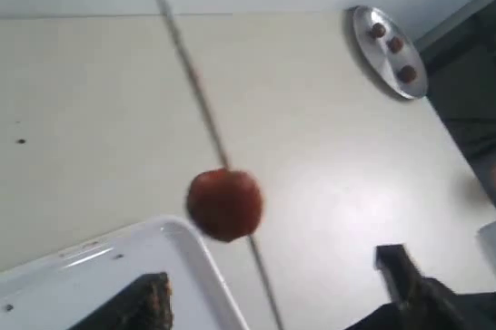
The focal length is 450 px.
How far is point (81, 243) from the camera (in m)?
0.34
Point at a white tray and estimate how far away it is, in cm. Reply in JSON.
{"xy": [110, 264], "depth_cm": 35.2}
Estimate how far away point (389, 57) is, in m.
0.83
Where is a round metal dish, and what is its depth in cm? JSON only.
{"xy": [386, 50], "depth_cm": 83.5}
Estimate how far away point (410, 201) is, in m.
0.68
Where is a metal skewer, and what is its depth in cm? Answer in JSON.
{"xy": [195, 82], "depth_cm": 49.2}
